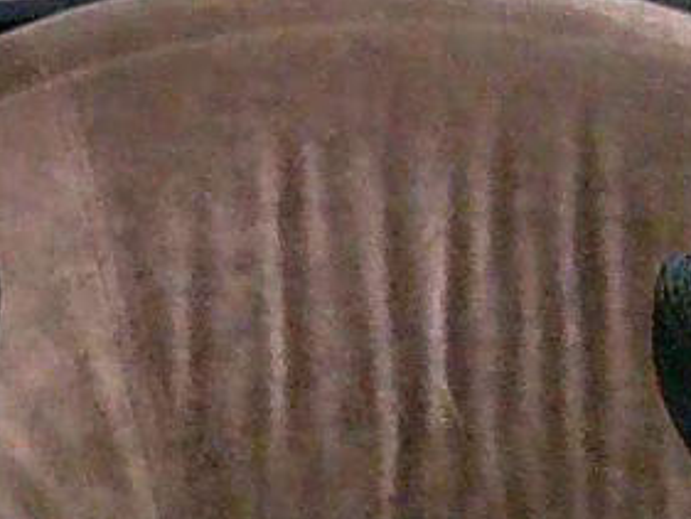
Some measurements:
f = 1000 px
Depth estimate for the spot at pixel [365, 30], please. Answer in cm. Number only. 60.0
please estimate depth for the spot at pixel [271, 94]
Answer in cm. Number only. 58.1
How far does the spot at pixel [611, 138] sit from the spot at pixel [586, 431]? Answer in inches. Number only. 6.7
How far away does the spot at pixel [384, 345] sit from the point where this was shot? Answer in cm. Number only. 59.1
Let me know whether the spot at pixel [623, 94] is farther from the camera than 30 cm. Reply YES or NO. YES
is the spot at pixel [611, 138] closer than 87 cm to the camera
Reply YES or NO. YES
